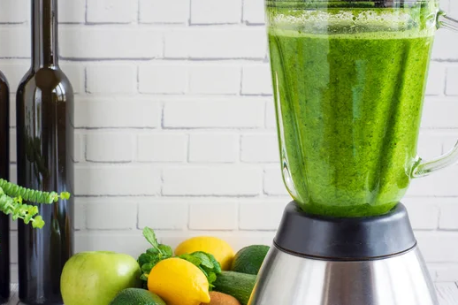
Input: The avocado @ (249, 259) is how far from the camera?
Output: About 1.24 m.
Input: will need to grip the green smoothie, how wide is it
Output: About 0.12 m.
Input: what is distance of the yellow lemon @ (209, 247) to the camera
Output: About 1.27 m.
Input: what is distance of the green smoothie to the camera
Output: About 0.95 m.
